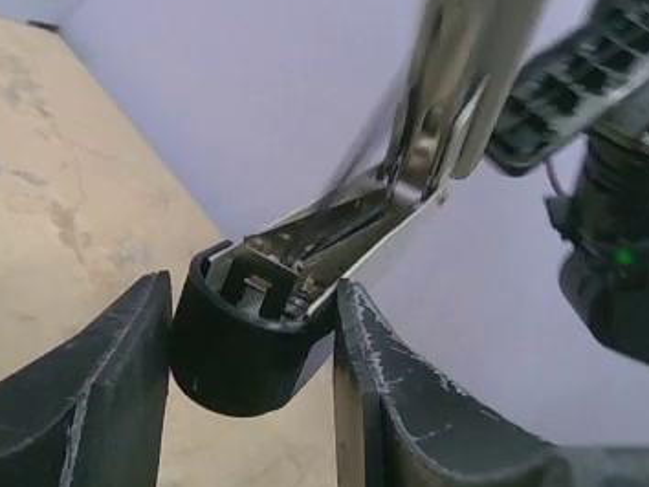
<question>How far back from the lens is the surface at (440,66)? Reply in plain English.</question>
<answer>Relative to the camera, the surface at (440,66) sits at a depth of 15.4cm.</answer>
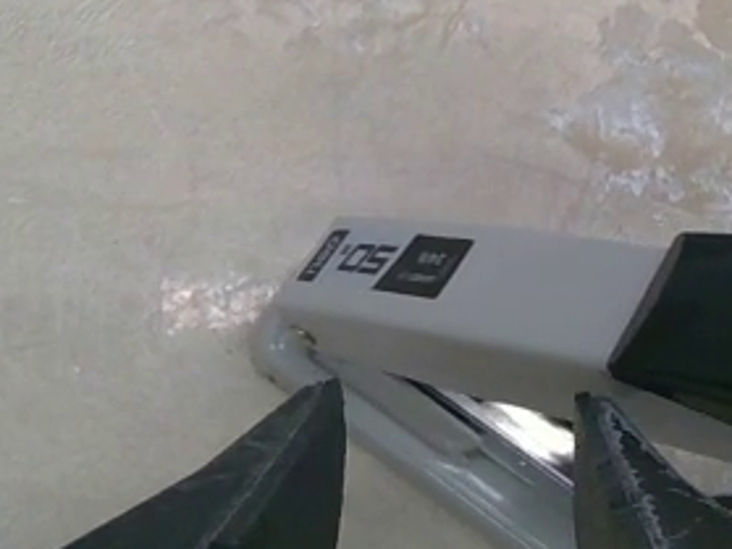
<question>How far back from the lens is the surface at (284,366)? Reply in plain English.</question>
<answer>Relative to the camera, the surface at (284,366) sits at a depth of 22.1cm.</answer>
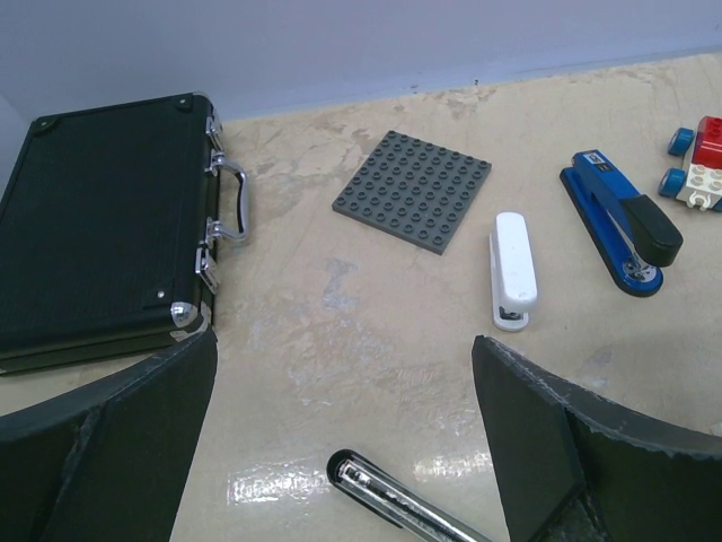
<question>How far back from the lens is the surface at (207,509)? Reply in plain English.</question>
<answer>Relative to the camera, the surface at (207,509) sits at a depth of 32.9cm.</answer>
